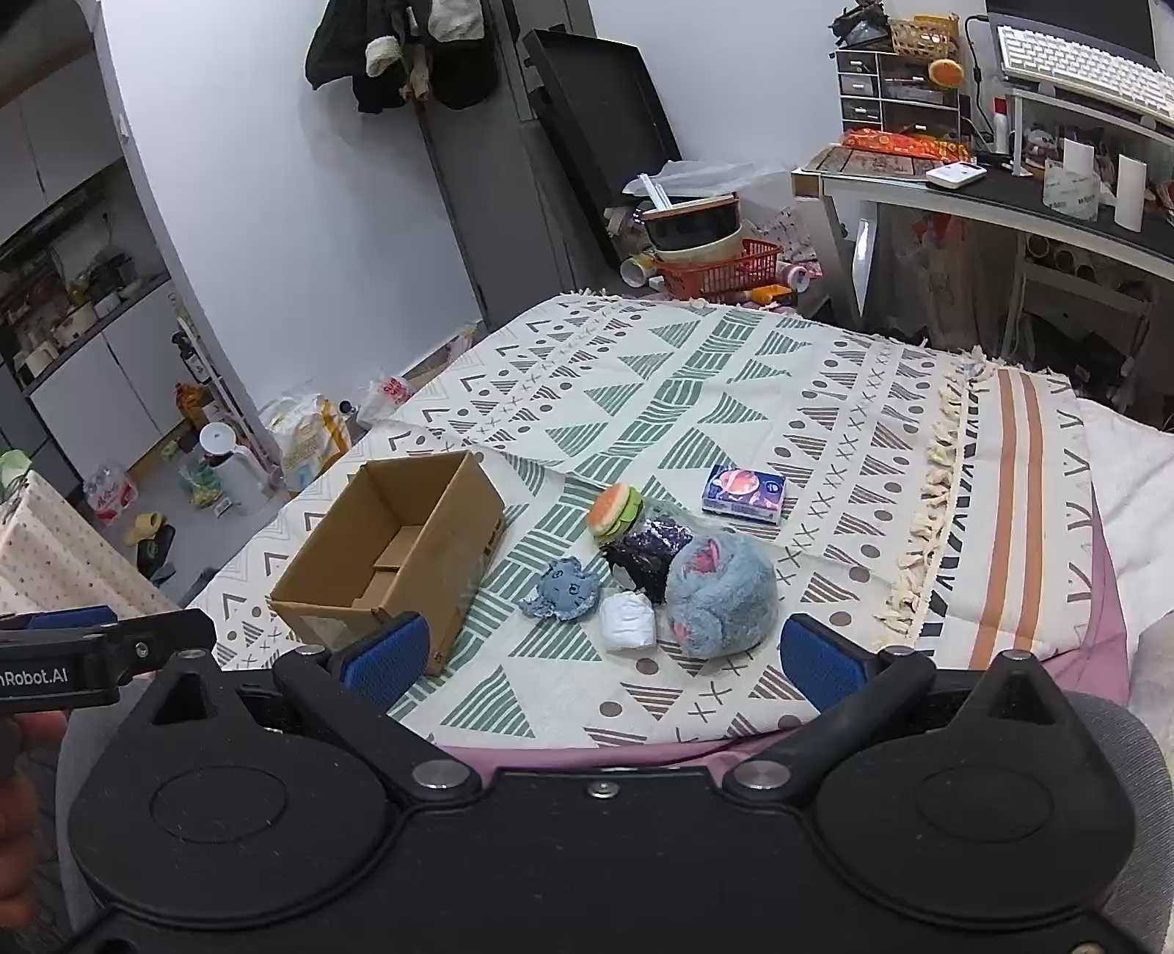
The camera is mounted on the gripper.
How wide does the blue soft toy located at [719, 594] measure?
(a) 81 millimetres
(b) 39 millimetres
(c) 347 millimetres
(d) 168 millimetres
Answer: (a) 81 millimetres
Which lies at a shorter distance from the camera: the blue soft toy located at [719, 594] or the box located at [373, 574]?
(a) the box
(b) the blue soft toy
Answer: (b) the blue soft toy
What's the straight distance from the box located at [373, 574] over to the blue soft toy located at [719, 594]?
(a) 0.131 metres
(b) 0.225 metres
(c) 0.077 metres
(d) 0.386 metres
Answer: (d) 0.386 metres
